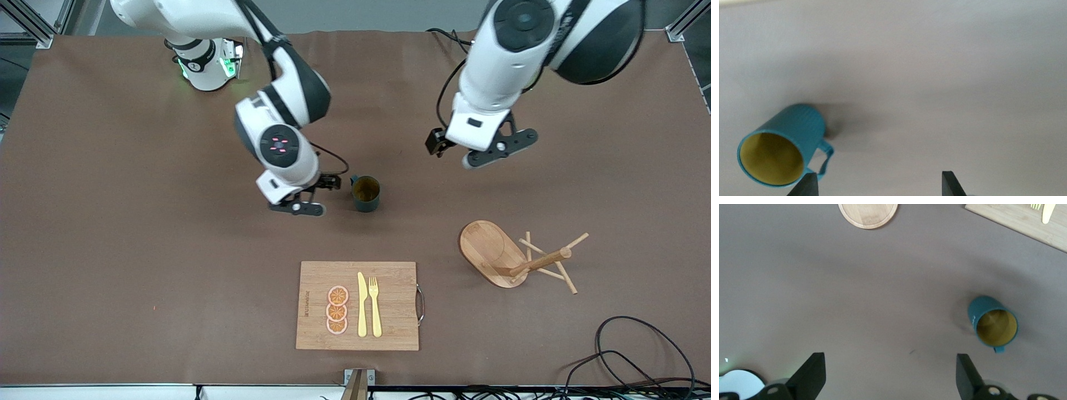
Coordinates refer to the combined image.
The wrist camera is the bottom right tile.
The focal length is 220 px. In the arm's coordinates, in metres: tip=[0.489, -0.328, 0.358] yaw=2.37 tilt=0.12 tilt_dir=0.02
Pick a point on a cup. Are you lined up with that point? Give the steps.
Cup: pixel (993, 321)
Going straight down, the gripper lands at: (913, 281)
Gap right in the image ≈ 0.183 m
Gap up in the image ≈ -0.089 m
Image right, in the arm's axes = (cos(yaw), sin(yaw)) = (cos(2.37), sin(2.37)) = (-0.717, 0.697)
Image up, in the arm's axes = (-sin(yaw), cos(yaw)) = (-0.697, -0.717)
Move = gap right · image right + gap up · image up = 0.183 · (-0.717, 0.697) + (-0.089) · (-0.697, -0.717) = (-0.069, 0.191) m
Target = tip + move = (0.489, -0.328) + (-0.069, 0.191) = (0.420, -0.137) m
Length of the move = √((-0.069)² + 0.191²) = 0.203 m
Lined up (within 0.02 m)? 0.203 ≥ 0.02, so no
